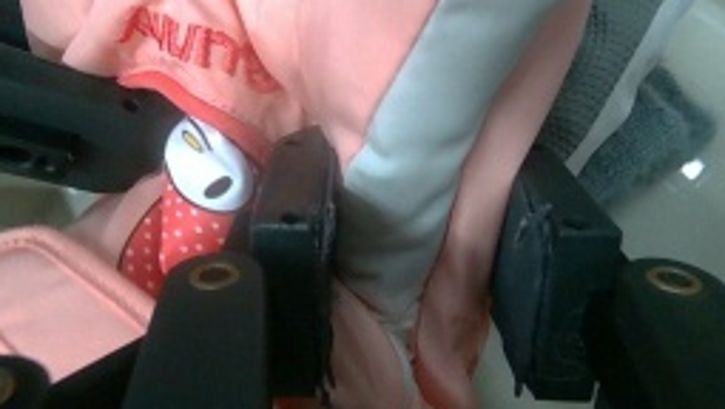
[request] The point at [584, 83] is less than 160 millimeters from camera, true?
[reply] yep
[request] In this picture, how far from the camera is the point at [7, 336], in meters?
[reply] roughly 0.084 meters
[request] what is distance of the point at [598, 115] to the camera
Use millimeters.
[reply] roughly 100 millimeters
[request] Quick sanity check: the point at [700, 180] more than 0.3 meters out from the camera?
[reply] nope
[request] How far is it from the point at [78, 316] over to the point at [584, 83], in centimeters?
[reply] roughly 8.4 centimeters
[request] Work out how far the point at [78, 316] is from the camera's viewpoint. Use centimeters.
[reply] roughly 8.5 centimeters
